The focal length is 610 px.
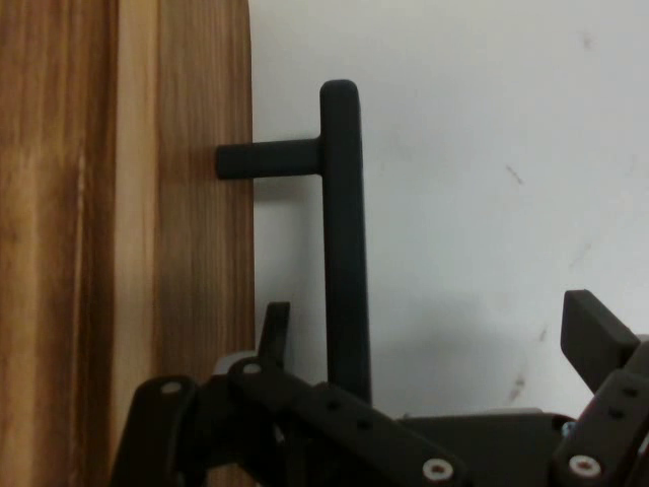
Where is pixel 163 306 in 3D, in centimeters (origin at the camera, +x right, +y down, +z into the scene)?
(-4.5, 1.8, 17.2)

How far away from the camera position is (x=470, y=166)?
27.5 cm

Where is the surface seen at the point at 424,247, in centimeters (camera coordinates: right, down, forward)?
(4.4, 0.2, 27.3)

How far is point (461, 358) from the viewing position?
262 millimetres

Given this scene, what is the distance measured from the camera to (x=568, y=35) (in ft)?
0.91

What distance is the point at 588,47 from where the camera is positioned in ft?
0.91

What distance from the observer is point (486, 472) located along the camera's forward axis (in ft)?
0.33

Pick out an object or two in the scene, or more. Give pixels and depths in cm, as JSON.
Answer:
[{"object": "black bar handle", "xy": [342, 237], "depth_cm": 22.0}]

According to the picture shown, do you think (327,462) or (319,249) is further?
(319,249)

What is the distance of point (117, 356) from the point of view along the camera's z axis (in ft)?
0.53

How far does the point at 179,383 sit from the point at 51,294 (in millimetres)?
52

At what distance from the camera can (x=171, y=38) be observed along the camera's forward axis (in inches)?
7.57

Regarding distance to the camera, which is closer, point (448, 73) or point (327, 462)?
point (327, 462)

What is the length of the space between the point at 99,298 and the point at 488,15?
219mm

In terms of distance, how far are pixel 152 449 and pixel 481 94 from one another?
0.23 m

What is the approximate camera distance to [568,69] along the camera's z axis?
0.28m

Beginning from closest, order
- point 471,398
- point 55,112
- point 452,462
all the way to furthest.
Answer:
point 452,462 → point 55,112 → point 471,398

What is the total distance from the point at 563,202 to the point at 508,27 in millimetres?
85
